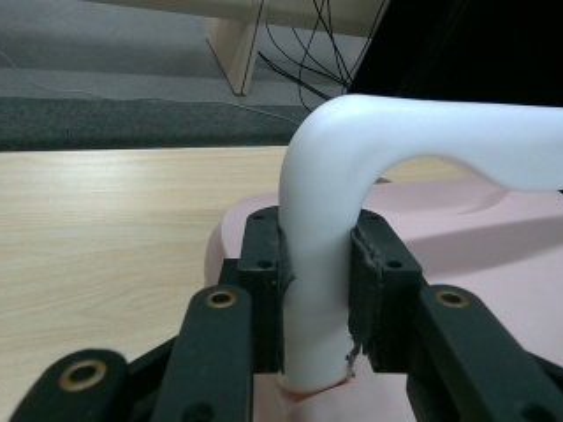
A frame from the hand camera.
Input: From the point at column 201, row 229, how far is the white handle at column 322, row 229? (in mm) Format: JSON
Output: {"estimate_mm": 246}
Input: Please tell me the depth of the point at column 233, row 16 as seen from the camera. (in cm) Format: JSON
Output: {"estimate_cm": 141.3}
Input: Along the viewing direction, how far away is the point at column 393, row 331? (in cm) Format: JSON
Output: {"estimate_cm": 7.7}
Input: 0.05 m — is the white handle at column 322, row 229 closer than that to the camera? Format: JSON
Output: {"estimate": false}
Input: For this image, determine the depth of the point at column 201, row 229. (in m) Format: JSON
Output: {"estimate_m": 0.325}
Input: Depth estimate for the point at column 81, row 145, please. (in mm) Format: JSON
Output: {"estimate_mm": 1221}
